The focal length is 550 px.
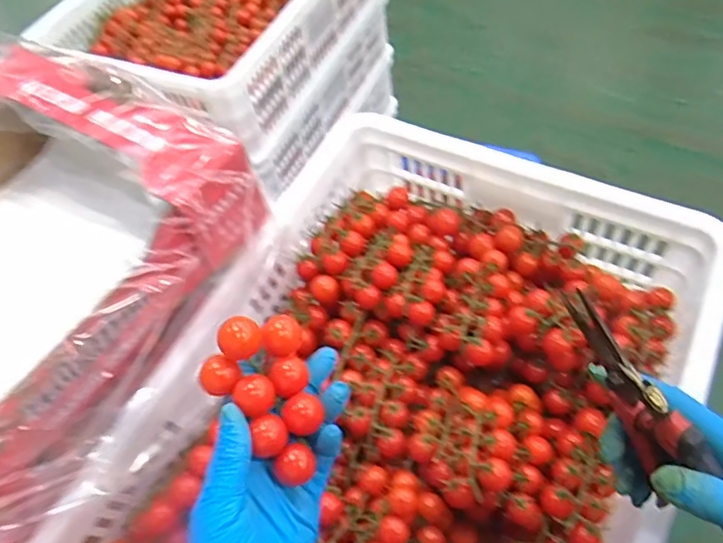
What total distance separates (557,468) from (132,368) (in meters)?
0.373

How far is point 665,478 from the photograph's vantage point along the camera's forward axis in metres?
0.276

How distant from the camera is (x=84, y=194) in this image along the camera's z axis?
0.589 metres

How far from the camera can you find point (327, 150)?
0.605 metres

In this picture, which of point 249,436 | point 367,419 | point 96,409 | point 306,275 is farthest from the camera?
point 306,275

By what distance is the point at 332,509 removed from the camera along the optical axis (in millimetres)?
476

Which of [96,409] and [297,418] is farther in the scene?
[96,409]

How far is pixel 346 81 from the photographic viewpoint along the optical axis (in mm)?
1229

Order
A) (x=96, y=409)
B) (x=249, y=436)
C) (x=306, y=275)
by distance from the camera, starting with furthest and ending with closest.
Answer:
(x=306, y=275) → (x=96, y=409) → (x=249, y=436)

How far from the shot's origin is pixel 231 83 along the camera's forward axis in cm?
84.6

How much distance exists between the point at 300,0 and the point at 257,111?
223mm

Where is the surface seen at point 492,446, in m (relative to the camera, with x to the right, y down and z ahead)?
(0.108, 0.144, 0.447)

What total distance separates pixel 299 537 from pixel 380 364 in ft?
0.795

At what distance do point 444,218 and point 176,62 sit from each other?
617mm

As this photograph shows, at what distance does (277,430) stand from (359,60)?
43.09 inches

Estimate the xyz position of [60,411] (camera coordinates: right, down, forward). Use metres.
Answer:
(-0.231, 0.108, 0.440)

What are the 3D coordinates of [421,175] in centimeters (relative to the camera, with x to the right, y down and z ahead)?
(6.9, -10.9, 62.7)

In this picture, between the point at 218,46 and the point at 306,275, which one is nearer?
the point at 306,275

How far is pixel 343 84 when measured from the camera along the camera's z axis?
48.19 inches

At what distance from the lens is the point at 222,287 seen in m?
0.515

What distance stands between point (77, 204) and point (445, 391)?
1.371 ft

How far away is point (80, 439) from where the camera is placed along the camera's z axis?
0.457 metres
